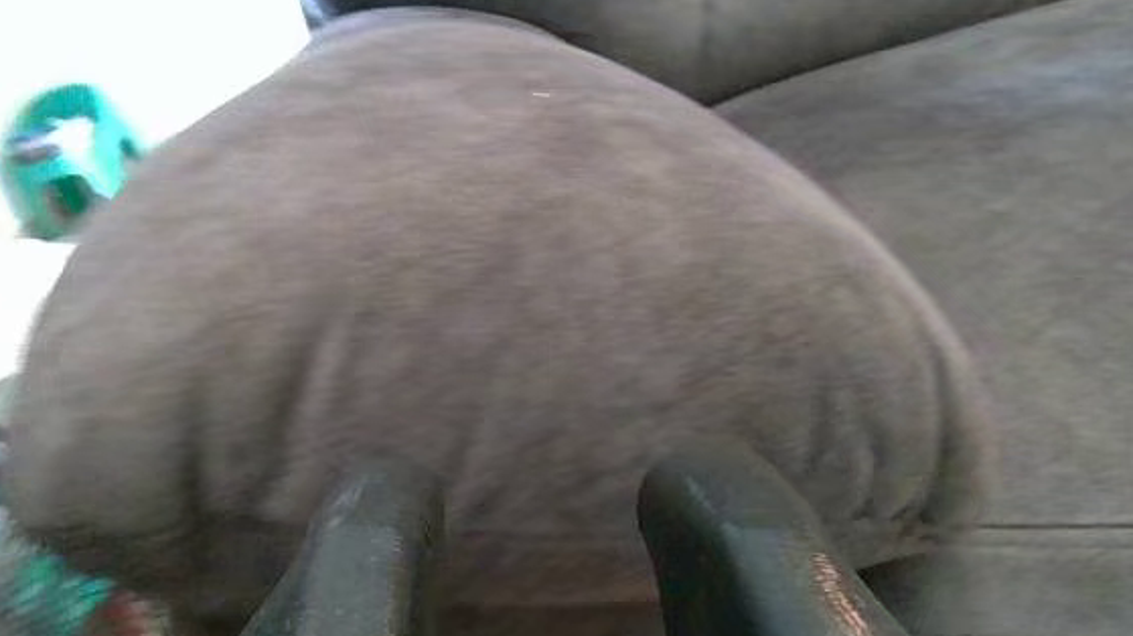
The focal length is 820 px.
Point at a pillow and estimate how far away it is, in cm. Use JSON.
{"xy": [459, 248], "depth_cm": 17.1}
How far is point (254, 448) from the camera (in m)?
0.169
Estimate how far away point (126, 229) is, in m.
0.194
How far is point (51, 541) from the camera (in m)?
0.187
